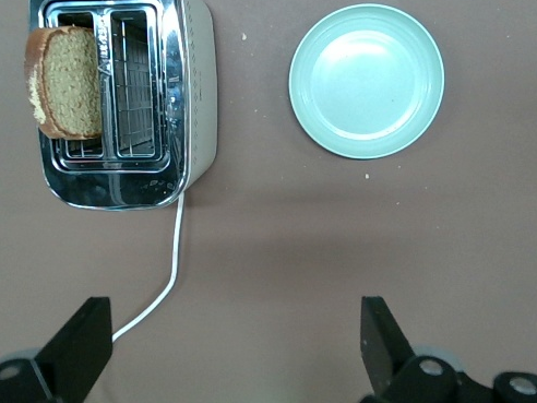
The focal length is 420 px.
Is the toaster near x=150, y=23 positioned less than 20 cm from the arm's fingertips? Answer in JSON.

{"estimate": false}

